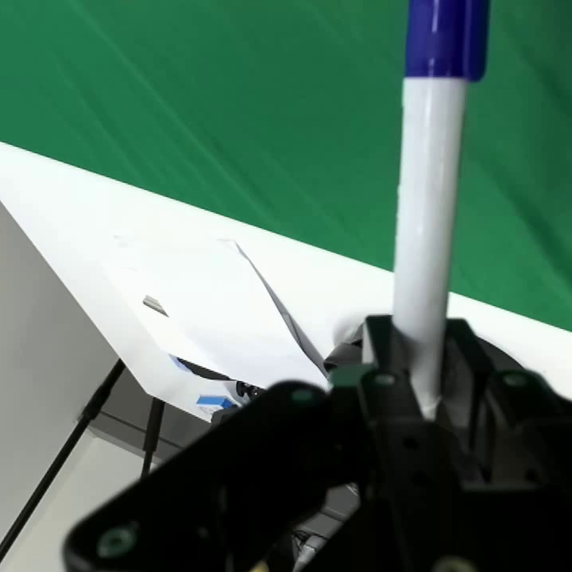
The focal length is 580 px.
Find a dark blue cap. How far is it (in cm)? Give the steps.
Location: (441, 34)
Edges: (407, 35), (486, 41)
Size in the image = sqrt((486 - 407)^2 + (41 - 35)^2) = 79 px
True size ≈ 1.8 cm
Depth = focal length * true size / size in the image = 580 * 1.8 / 79 = 13.2 cm
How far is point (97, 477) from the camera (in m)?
1.813
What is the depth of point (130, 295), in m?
0.805
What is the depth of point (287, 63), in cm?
33.2
